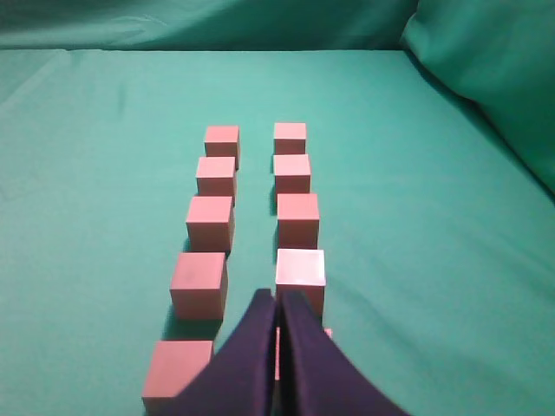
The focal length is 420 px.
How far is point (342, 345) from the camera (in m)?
0.252
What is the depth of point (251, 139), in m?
0.434
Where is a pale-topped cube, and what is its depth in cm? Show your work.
Position in the image: (300, 276)
Edge pixels: (275, 280), (326, 282)
Size in the image = sqrt((326 - 275)^2 + (282 - 280)^2) = 51 px
Physical size ≈ 3.0 cm
Distance from the camera = focal length * physical size / size in the image = 420 * 3.0 / 51 = 24.7 cm
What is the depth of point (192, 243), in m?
0.309
